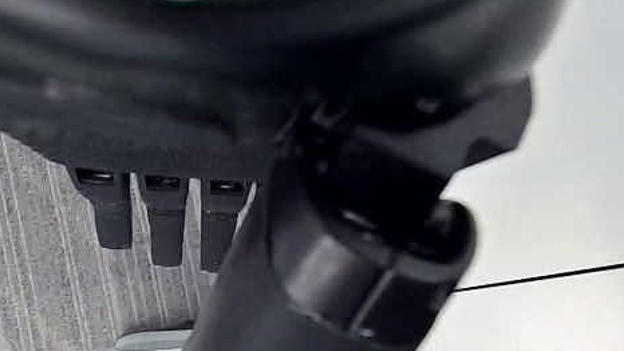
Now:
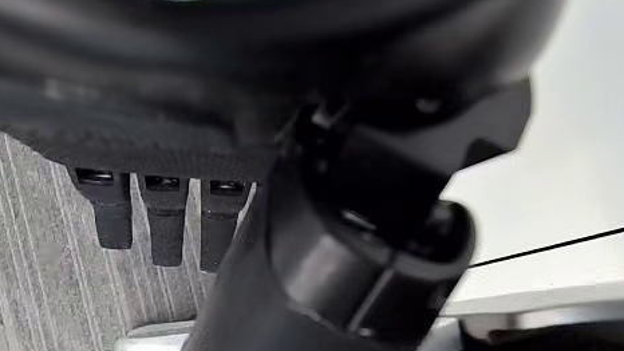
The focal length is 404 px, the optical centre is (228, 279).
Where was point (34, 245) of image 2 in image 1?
[26, 242]
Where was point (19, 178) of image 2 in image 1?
[14, 175]
